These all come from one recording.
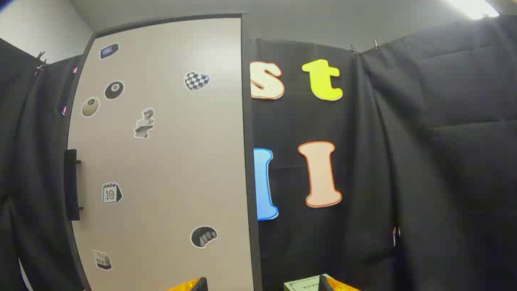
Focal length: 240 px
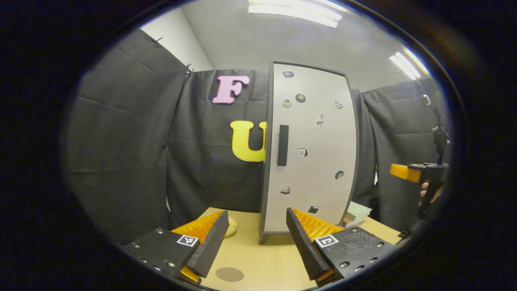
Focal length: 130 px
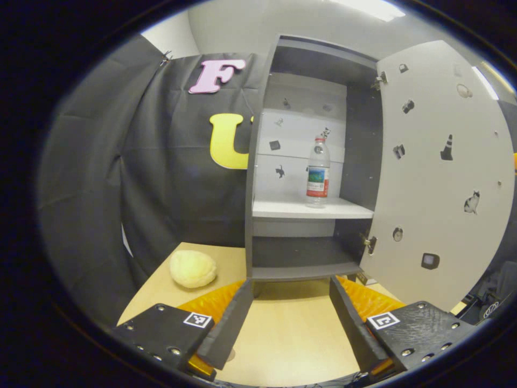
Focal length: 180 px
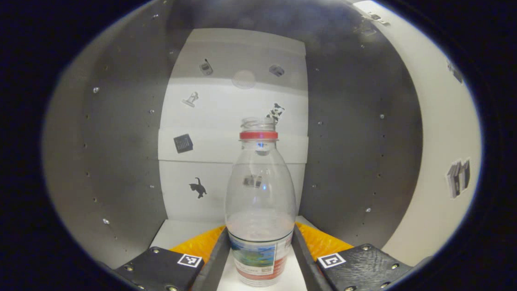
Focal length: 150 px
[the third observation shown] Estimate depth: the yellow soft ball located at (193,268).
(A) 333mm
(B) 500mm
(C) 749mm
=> (B)
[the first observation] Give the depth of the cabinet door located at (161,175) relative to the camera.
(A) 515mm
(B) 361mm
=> (B)
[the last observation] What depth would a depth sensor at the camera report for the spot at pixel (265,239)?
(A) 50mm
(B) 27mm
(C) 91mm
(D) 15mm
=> (C)
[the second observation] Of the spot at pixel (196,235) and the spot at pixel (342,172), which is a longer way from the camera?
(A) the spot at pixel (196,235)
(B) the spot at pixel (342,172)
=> (B)
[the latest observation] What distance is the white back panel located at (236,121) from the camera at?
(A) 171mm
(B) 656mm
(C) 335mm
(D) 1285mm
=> (C)
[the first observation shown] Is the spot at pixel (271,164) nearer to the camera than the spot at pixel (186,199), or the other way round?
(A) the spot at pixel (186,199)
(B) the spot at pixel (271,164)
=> (A)
